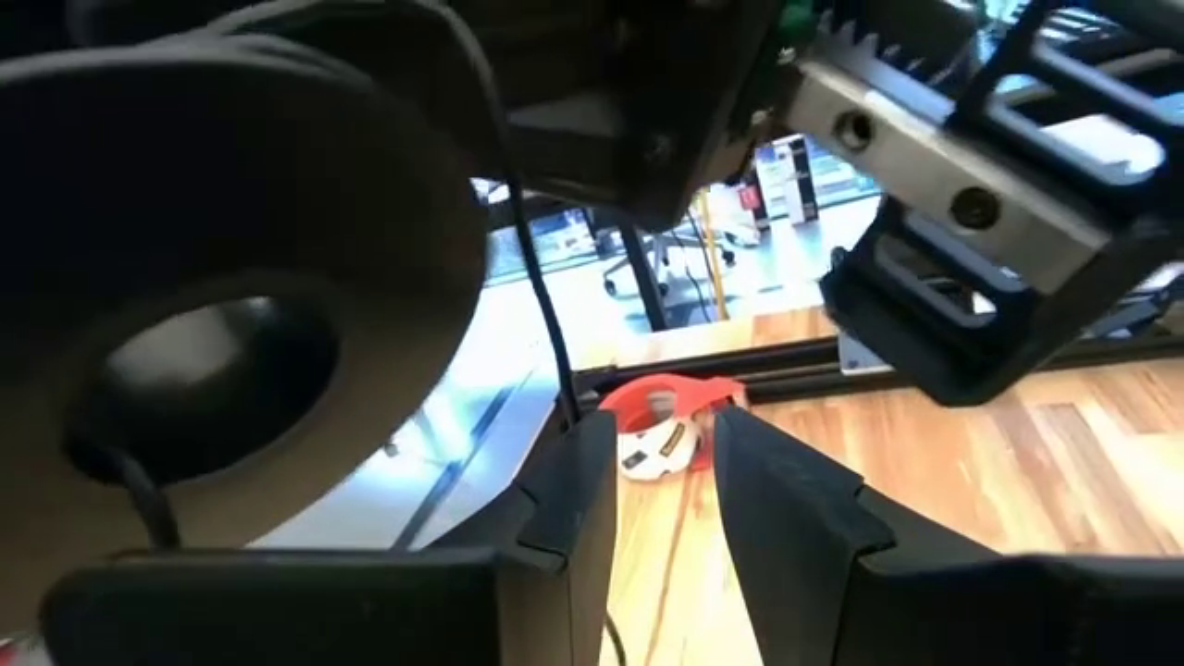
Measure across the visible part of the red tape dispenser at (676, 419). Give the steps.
Actual size ≈ 8.6 cm
Opposite edges: (666, 373), (687, 467)
Apparent size = √((687 − 666)² + (467 − 373)²) = 96 px
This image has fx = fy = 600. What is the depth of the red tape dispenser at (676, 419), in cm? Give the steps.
Depth = focal length × actual size / apparent size = 600 × 8.6 / 96 = 53.8 cm
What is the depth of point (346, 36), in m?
0.068
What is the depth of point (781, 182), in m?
3.076
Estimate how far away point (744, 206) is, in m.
3.257
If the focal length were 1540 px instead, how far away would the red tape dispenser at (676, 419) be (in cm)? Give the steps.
Depth = focal length × actual size / apparent size = 1540 × 8.6 / 96 = 138.0 cm
